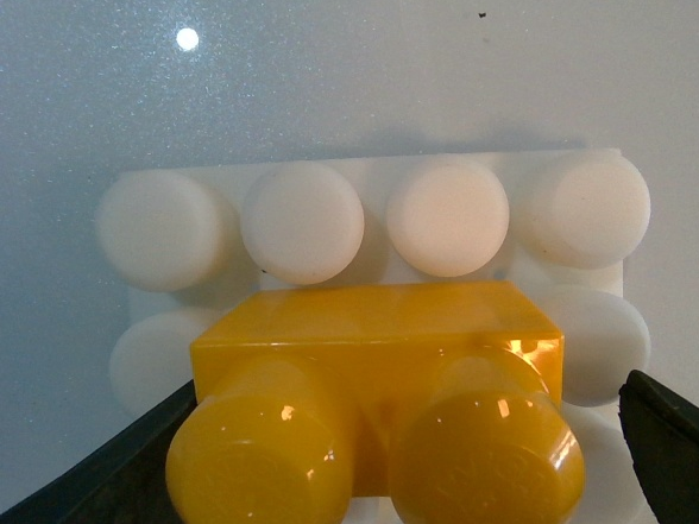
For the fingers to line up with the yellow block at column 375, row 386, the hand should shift 0.4 inches left.
